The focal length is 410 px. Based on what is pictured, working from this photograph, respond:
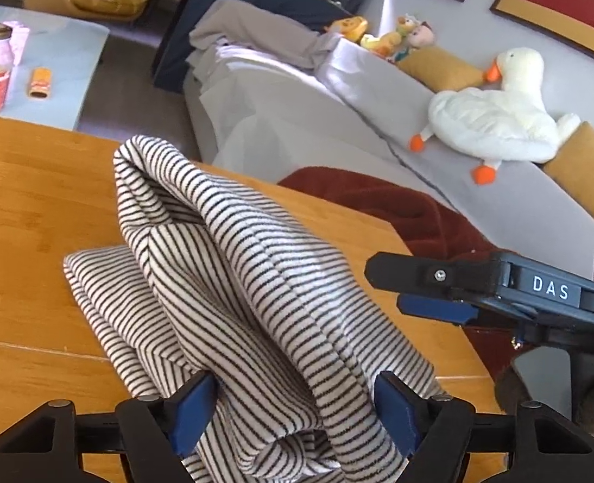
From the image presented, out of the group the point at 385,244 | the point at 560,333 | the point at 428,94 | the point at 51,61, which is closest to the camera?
the point at 560,333

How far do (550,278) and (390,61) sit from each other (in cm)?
199.9

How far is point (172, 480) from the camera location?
0.196 ft

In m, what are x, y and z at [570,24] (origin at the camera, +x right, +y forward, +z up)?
(1.056, 1.155, 0.885)

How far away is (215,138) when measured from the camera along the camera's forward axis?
1.416 meters

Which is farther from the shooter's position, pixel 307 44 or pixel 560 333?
pixel 307 44

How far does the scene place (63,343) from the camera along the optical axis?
189 millimetres

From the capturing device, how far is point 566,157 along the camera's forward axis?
107.5cm

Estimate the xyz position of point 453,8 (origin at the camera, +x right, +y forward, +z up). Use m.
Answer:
(0.779, 1.710, 1.196)

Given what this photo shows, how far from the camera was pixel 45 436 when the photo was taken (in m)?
0.073

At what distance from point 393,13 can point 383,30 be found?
0.125 meters

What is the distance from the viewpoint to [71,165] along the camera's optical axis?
1.041ft

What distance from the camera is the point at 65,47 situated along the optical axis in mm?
916

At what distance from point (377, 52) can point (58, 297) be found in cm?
212.9

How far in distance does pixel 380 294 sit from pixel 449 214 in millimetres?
476

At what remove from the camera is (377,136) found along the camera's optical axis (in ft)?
5.073

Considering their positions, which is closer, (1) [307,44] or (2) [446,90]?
(2) [446,90]

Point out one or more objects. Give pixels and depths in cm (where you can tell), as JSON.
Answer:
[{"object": "plush goose", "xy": [493, 123], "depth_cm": 114.5}, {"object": "dark red blanket", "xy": [401, 210], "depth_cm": 70.6}, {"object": "grey sofa", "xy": [347, 112]}, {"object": "black-and-white striped garment", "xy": [239, 270]}]
